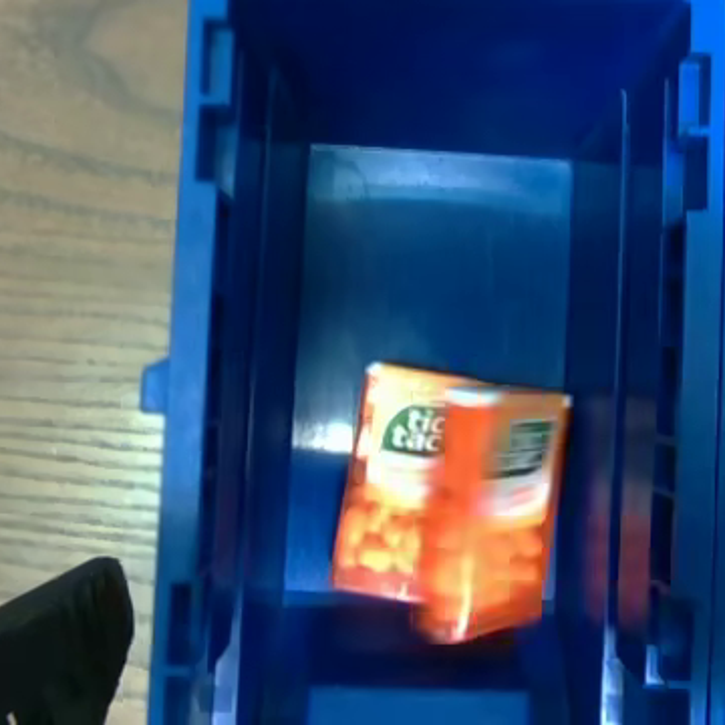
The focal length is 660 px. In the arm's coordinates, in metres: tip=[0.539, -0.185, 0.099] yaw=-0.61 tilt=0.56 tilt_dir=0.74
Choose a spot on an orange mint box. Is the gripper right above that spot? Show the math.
Orange mint box: pixel (450, 502)
Where the gripper would land: (412, 524)
Offset right in the image ≈ 0.009 m
Offset up in the image ≈ 0.006 m
Image right, in the arm's axes = (cos(yaw), sin(yaw)) = (cos(-0.61), sin(-0.61)) = (0.820, -0.573)
Image up, in the arm's axes = (-sin(yaw), cos(yaw)) = (0.573, 0.820)
Move = offset right × image right + offset up × image up = 0.009 × (0.820, -0.573) + 0.006 × (0.573, 0.820) = (0.011, 0.000) m
Target = tip + move = (0.539, -0.185) + (0.011, 0.000) = (0.550, -0.185) m
Length of the move = √(0.011² + 0.000²) = 0.011 m
Lined up (within 0.02 m)? 0.011 < 0.02, so yes
